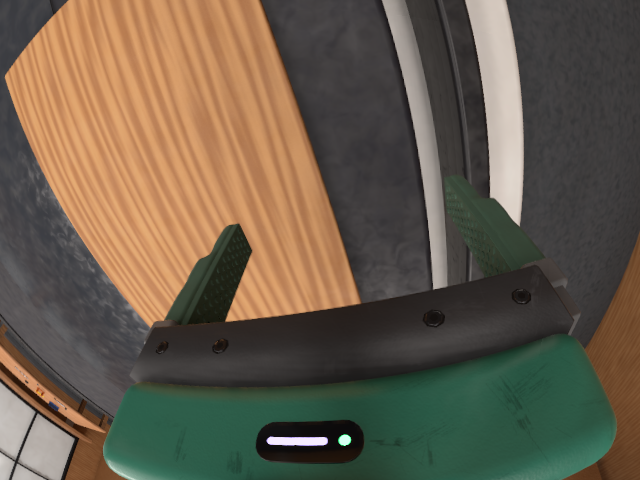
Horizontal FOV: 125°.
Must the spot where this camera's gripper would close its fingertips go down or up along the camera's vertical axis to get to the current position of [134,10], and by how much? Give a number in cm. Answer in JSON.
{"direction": "up", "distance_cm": 29.6}

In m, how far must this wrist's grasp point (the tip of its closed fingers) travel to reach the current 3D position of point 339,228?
0.311

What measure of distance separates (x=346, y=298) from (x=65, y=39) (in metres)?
0.668

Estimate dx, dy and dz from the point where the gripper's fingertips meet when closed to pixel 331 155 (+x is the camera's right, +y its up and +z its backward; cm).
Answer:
(0.5, 10.5, -24.4)

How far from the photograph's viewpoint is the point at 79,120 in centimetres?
33.0

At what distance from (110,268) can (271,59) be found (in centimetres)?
50.7

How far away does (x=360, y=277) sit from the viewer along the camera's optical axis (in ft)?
1.703

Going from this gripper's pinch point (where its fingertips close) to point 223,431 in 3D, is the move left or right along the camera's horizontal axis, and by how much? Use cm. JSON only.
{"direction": "left", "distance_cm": 3.0}

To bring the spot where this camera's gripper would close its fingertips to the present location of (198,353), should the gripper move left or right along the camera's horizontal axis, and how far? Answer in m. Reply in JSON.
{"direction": "left", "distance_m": 0.042}

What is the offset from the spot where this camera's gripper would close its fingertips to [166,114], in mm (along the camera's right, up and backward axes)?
(-224, 161, -189)

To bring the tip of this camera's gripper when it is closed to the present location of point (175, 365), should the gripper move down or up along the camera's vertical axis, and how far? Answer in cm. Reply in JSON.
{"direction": "down", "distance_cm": 4.5}

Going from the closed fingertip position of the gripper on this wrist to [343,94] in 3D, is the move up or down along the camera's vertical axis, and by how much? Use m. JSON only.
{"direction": "up", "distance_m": 0.176}

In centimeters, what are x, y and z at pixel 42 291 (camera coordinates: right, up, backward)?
(-81.9, -15.2, -57.8)

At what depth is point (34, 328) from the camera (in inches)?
28.22

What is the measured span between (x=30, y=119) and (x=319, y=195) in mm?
560

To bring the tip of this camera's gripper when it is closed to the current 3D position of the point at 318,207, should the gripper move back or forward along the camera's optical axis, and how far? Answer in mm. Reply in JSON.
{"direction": "forward", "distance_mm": 272}

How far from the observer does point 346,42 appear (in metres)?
0.308

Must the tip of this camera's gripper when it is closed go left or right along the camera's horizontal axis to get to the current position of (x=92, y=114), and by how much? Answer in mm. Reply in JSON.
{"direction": "left", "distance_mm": 364}

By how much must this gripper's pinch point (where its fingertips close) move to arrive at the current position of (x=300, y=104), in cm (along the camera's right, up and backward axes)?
(-3.7, 16.5, -20.4)

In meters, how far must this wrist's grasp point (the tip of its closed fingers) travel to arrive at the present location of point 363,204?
0.294
